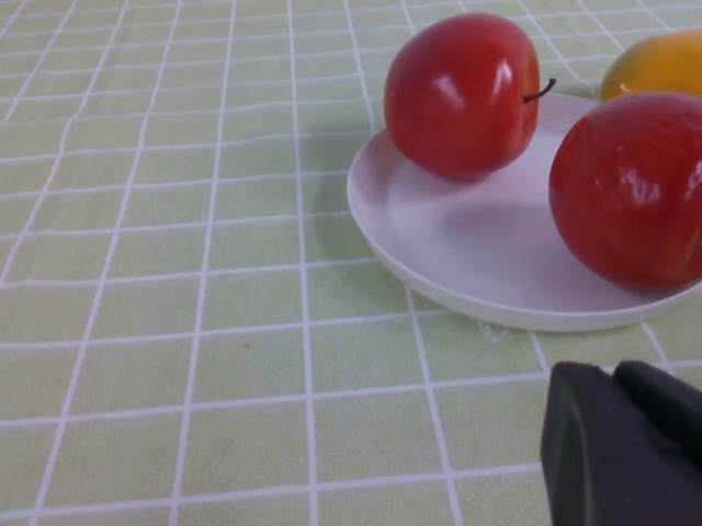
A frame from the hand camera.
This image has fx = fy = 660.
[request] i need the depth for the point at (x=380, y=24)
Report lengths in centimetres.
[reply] 52.3 cm.
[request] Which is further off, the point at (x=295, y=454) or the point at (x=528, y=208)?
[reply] The point at (x=528, y=208).
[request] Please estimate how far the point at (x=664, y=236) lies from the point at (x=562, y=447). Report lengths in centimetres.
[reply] 18.2 cm.
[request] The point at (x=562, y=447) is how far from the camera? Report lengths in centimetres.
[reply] 10.4 cm.
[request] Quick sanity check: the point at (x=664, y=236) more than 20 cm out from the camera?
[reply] Yes.
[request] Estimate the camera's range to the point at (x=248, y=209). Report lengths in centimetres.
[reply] 35.2 cm.
